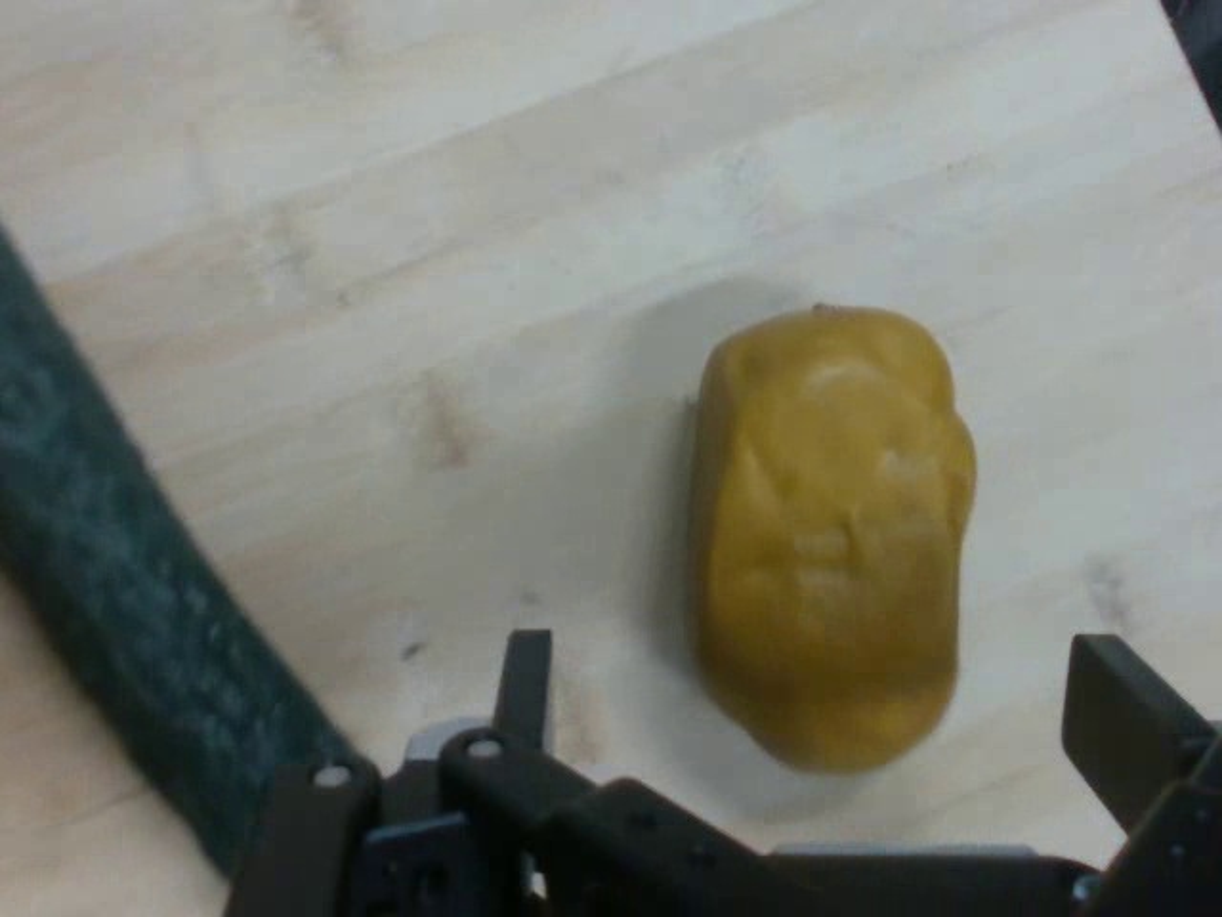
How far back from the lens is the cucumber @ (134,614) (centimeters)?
23
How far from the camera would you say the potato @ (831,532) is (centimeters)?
22
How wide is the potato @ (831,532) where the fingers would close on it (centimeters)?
5
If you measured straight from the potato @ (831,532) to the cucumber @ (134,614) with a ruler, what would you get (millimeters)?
136
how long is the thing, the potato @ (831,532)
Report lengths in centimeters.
9
